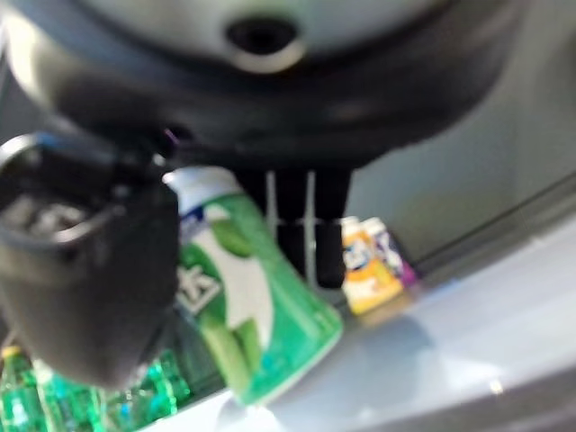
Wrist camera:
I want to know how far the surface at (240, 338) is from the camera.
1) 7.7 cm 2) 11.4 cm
1) 7.7 cm

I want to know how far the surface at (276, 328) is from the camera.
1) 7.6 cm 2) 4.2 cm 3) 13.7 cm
1) 7.6 cm

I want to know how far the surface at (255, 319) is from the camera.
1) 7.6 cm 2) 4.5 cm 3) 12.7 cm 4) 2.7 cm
1) 7.6 cm

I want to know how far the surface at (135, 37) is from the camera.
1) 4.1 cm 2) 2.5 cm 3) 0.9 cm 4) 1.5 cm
1) 4.1 cm

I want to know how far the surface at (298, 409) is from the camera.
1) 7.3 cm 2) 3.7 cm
1) 7.3 cm

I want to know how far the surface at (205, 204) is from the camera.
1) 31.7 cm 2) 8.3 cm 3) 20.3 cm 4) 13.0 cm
2) 8.3 cm

